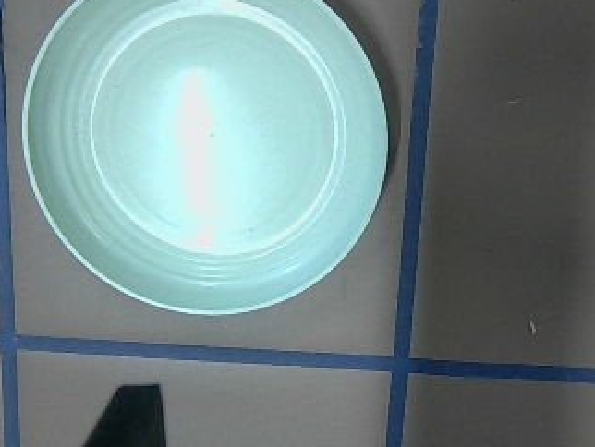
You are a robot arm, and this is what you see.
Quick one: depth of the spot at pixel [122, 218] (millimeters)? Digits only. 507
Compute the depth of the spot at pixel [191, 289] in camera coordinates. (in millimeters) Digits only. 509
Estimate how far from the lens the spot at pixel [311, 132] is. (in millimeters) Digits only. 488
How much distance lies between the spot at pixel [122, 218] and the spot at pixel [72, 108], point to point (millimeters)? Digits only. 69
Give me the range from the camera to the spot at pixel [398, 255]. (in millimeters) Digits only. 502
